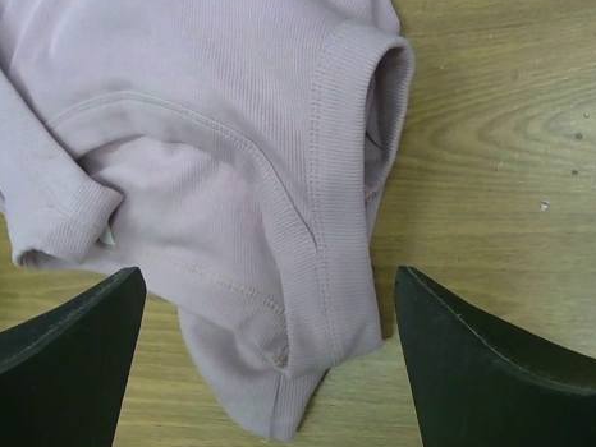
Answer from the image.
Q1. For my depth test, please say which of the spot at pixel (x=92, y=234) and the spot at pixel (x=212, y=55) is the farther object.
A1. spot at pixel (x=92, y=234)

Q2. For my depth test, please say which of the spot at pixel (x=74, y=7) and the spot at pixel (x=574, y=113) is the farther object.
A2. spot at pixel (x=74, y=7)

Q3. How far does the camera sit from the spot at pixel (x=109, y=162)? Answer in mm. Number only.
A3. 262

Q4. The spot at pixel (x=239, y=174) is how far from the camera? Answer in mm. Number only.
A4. 238

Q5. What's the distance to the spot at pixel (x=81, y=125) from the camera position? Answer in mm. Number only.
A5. 255

